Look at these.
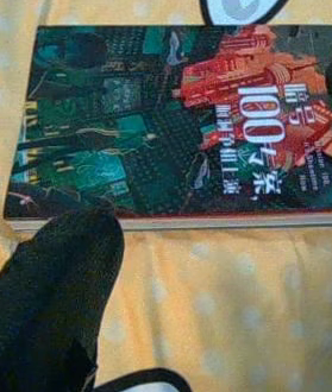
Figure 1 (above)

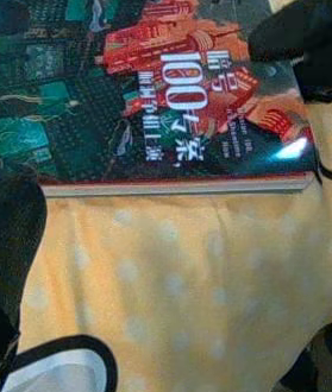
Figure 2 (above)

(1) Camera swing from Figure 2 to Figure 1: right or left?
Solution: left
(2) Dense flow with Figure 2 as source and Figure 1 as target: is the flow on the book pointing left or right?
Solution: right
